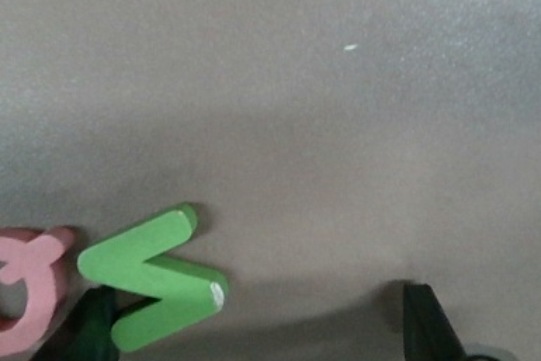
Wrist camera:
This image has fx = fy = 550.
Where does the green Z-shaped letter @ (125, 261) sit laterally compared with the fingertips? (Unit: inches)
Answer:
Left: 1.3 in
